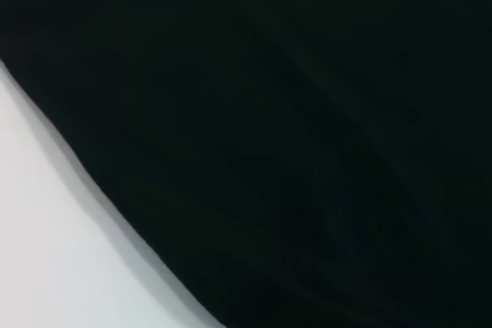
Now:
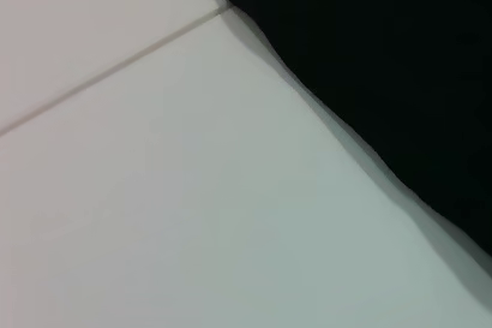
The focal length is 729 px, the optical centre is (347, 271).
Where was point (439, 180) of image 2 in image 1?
[136, 191]
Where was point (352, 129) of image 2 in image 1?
[53, 125]
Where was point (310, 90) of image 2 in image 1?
[15, 79]
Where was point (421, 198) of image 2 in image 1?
[112, 205]
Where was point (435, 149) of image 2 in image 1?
[138, 162]
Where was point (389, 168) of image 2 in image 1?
[85, 171]
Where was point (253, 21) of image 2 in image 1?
out of view
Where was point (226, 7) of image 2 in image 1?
out of view
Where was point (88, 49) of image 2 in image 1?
out of view
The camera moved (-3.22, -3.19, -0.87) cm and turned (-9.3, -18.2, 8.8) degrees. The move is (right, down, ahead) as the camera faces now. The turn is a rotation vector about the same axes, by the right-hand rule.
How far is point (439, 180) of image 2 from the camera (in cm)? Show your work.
Match in image 1: (136, 191)
Lens distortion: small
Without the rotation = (136, 191) rotated by (9.3, 18.2, -8.8) degrees = (352, 89)
Disparity in y = 89 - 180 = -91 px
Pixels from centre = 89 - 271 = -182 px
Depth = (focal length * move down - pixels from centre * move ahead) / disparity = (729 * (-3.19) - (-182) * (-0.87)) / (-91) = (-2325.51 - 158.34) / (-91) = -2483.85 / (-91) = 27.3 cm
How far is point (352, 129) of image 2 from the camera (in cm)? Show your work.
Match in image 1: (53, 125)
Lens distortion: small
Without the rotation = (53, 125) rotated by (9.3, 18.2, -8.8) degrees = (266, 41)
Disparity in y = 41 - 129 = -88 px
Pixels from centre = 41 - 271 = -230 px
Depth = (focal length * move down - pixels from centre * move ahead) / disparity = (729 * (-3.19) - (-230) * (-0.87)) / (-88) = (-2325.51 - 200.1) / (-88) = -2525.61 / (-88) = 28.7 cm
